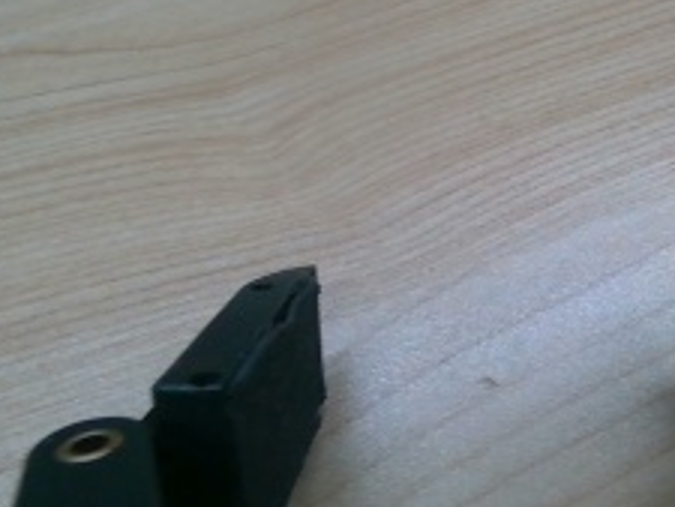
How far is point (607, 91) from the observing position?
0.137 m

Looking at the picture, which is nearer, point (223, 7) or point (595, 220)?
point (595, 220)

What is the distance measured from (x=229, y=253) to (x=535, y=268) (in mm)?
57

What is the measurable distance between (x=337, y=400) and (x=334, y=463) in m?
0.010

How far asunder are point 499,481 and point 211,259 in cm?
6.6

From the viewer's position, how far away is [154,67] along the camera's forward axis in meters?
0.156

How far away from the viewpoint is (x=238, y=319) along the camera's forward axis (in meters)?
0.081

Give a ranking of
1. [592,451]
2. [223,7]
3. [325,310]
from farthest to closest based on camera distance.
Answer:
[223,7] > [325,310] > [592,451]

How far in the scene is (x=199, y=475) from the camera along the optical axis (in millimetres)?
69

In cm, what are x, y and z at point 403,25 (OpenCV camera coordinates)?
(1.6, -5.4, 15.5)

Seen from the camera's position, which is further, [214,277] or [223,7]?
[223,7]

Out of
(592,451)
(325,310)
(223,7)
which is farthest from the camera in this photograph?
(223,7)

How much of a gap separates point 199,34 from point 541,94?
0.264 ft

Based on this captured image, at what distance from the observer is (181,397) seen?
6.7 cm

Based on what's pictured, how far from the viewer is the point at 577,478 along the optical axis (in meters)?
0.096

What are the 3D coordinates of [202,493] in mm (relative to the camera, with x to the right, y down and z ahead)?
(-14, 25, 69)

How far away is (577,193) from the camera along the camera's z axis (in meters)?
0.124

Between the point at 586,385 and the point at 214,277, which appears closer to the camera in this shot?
the point at 586,385

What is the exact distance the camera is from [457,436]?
10.2 cm

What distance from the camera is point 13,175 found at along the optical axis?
0.144 metres

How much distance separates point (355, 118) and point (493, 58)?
0.036m

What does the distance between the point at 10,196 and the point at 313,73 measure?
66mm

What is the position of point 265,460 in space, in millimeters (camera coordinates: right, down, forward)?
(-8, 23, 74)
